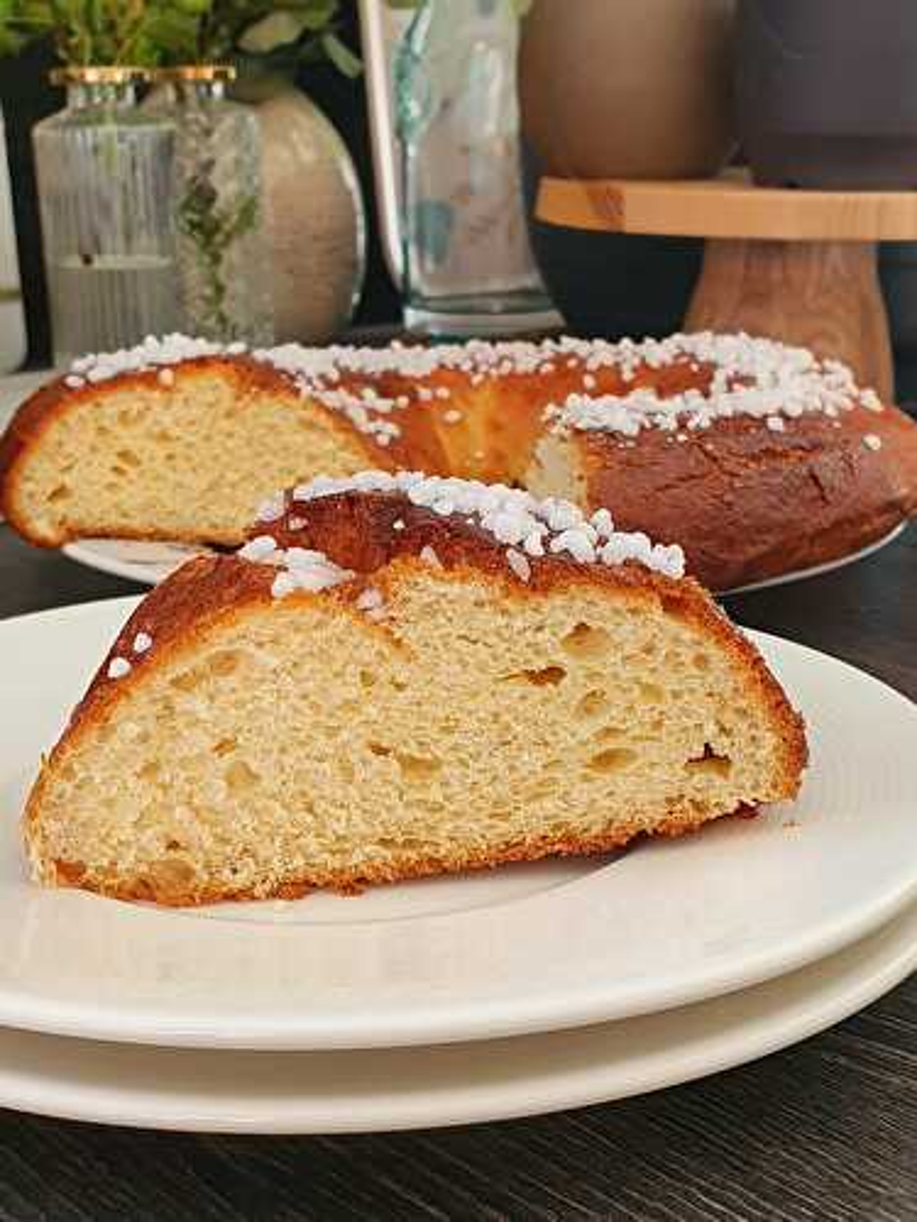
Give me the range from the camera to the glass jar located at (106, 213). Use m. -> 0.853 meters
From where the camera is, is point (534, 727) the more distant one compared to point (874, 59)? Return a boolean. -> false
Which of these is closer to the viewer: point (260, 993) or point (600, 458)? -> point (260, 993)
